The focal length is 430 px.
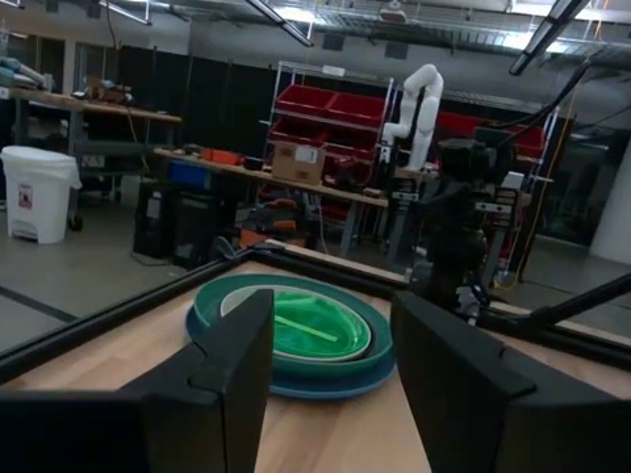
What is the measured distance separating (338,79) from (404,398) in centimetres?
458.8

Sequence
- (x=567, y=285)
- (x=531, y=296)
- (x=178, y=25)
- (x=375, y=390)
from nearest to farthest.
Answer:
(x=375, y=390)
(x=531, y=296)
(x=567, y=285)
(x=178, y=25)

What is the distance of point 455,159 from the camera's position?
601 millimetres

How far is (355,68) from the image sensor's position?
5.107 m

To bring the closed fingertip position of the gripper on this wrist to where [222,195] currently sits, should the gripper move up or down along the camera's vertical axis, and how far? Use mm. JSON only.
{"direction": "up", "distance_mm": 357}

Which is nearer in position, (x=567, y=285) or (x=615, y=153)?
(x=567, y=285)

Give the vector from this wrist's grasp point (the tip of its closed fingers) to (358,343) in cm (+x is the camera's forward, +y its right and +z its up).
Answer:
(38.7, 4.3, -10.4)

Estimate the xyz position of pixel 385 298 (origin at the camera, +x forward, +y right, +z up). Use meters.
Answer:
(0.771, 0.126, -0.113)

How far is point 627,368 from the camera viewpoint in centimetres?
67.0

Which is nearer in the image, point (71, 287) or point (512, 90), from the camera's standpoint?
point (71, 287)

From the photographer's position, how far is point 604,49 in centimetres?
401.3

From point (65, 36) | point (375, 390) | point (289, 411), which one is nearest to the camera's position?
point (289, 411)

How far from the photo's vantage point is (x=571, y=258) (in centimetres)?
506.2

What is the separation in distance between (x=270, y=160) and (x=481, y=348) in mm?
3386

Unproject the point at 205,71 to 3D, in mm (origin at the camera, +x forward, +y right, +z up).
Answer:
(4564, -1186, 1779)

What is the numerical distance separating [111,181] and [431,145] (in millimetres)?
3421

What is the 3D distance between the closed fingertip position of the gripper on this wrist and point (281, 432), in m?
0.311

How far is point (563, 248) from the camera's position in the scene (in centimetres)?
525.9

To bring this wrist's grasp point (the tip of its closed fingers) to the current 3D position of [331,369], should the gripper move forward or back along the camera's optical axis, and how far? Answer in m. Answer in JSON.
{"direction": "forward", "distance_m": 0.321}

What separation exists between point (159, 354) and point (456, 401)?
439mm

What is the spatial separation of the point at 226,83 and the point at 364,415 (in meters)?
4.590

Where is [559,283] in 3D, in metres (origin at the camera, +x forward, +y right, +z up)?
(3.992, 2.257, -0.434)

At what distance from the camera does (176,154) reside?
3.449 metres

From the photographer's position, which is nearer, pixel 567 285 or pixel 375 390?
pixel 375 390

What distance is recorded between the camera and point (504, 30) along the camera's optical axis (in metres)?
4.159

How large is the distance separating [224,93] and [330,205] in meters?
1.877

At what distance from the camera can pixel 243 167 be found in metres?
3.326
